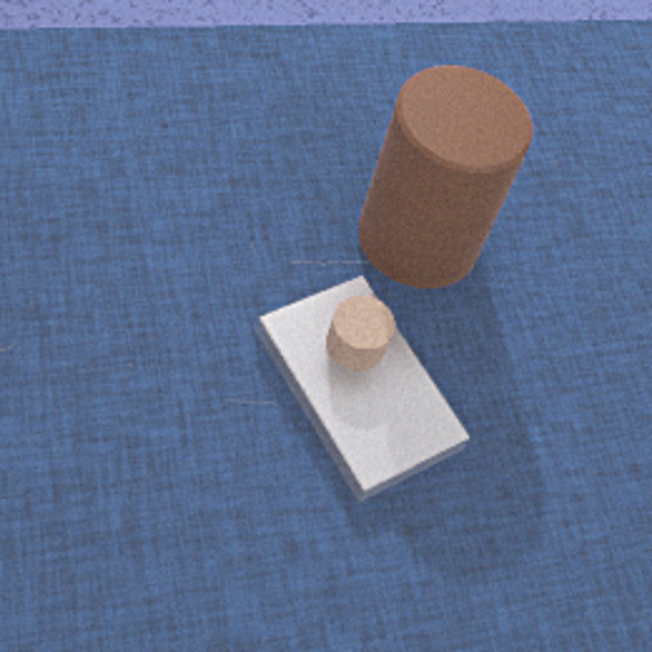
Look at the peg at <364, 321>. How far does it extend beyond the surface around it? around 12 millimetres
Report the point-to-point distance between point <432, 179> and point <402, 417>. around 68 millimetres
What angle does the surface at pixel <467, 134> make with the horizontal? around 0°
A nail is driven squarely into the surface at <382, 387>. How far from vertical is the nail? around 0°
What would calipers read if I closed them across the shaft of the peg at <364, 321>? around 18 millimetres
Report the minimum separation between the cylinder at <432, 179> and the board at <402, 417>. around 10 millimetres
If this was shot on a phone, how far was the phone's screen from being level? around 33°
